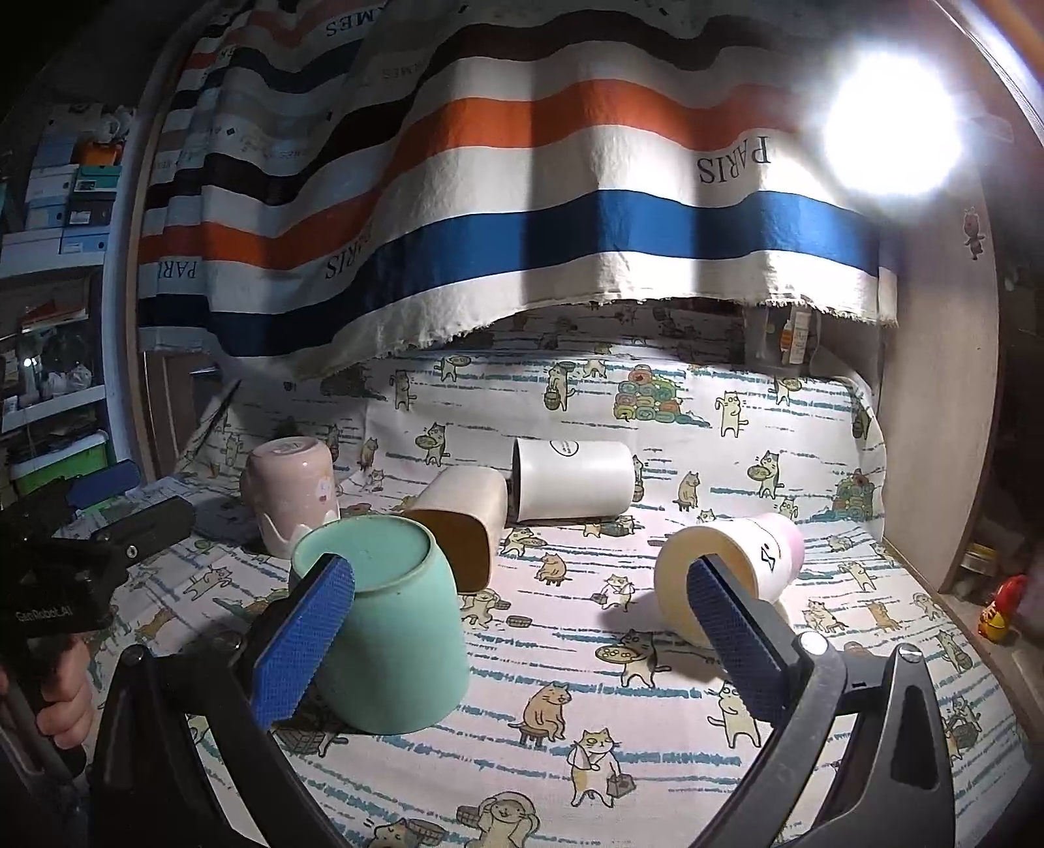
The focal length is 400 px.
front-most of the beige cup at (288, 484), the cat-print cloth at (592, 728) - the cat-print cloth
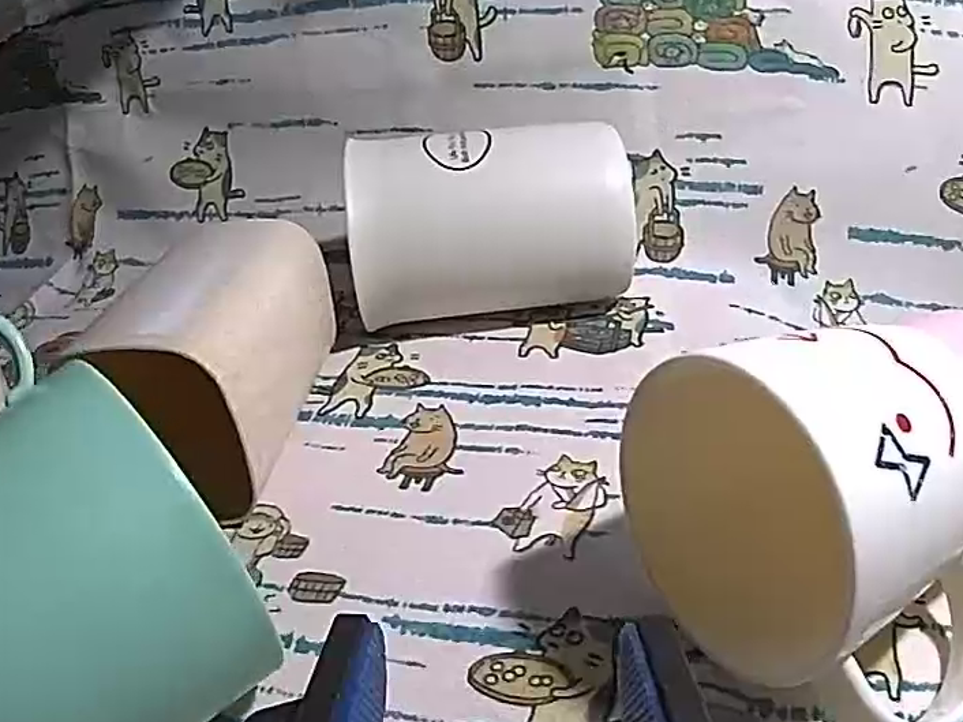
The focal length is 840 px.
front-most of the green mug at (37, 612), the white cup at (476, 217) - the green mug
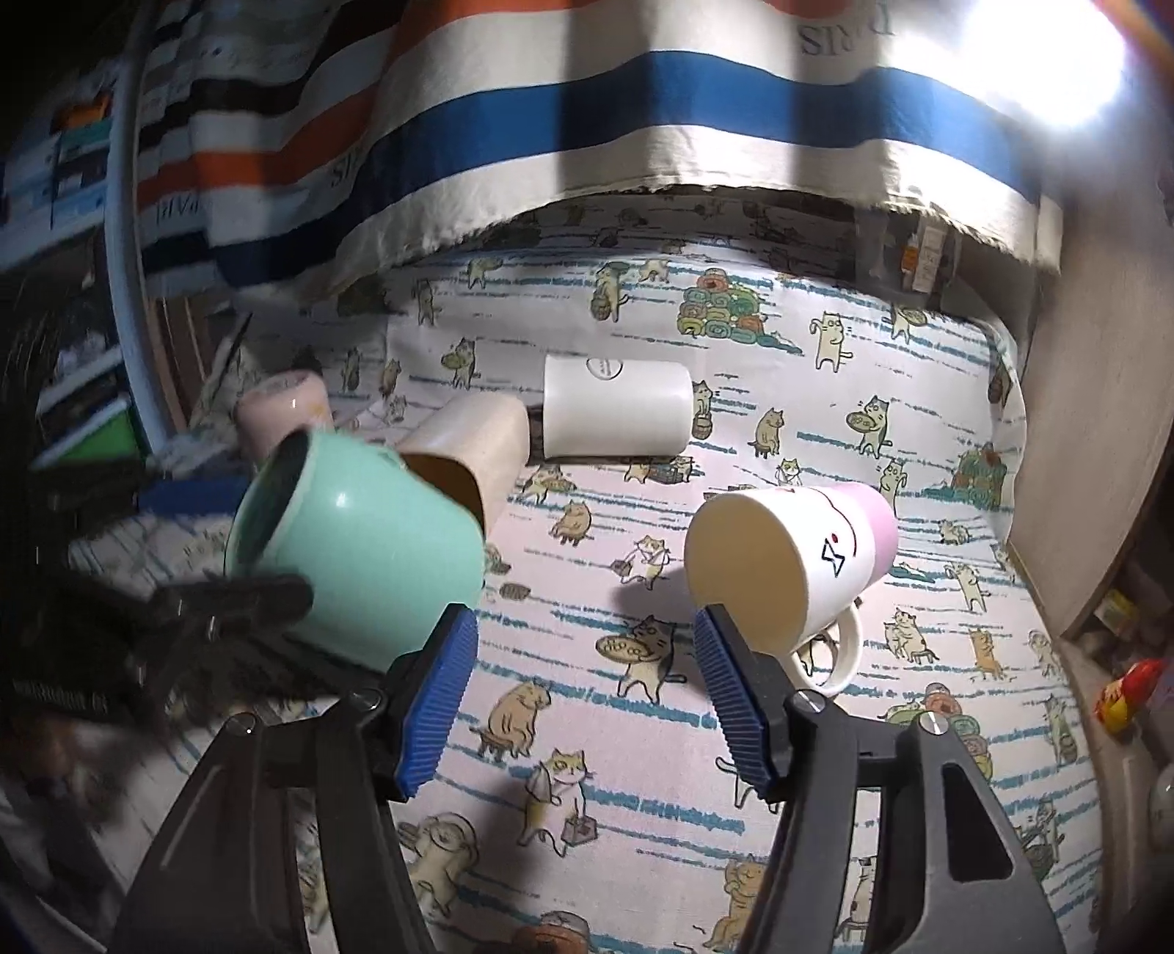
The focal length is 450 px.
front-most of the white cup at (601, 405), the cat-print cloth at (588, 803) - the cat-print cloth
